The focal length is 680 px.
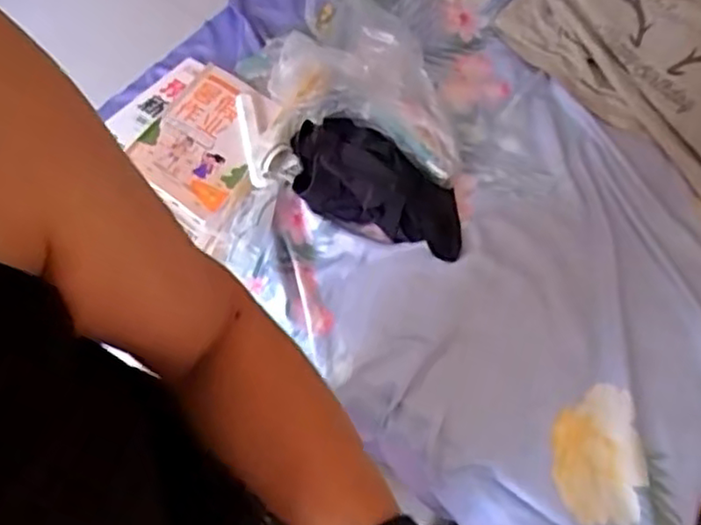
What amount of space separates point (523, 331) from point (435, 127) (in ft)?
1.36

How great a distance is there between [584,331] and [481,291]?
0.19 metres

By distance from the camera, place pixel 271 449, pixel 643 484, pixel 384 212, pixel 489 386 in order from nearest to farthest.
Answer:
pixel 271 449, pixel 643 484, pixel 489 386, pixel 384 212

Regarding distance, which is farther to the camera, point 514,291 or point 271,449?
point 514,291

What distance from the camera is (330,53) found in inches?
52.15

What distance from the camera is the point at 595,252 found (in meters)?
1.22

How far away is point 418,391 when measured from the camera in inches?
43.83

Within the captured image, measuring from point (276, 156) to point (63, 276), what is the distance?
0.97 metres

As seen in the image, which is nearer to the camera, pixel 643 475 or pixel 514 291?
pixel 643 475

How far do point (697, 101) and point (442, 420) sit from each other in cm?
75.5

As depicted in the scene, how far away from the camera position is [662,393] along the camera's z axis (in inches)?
42.39

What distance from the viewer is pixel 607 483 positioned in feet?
3.33

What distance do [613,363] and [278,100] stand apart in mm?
751

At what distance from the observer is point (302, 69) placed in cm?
132.1

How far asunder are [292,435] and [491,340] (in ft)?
2.75

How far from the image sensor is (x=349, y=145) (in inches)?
49.02

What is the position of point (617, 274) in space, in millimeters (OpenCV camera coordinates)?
(468, 21, 1186)

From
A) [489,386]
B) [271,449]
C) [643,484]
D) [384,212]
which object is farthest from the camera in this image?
[384,212]

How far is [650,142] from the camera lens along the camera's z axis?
1.27 meters

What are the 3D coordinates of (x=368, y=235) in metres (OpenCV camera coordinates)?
(0.032, -0.049, 1.231)

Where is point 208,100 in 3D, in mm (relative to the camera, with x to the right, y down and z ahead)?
(-261, -298, 1245)

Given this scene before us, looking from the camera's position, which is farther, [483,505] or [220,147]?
[220,147]

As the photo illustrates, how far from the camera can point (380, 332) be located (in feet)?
3.79
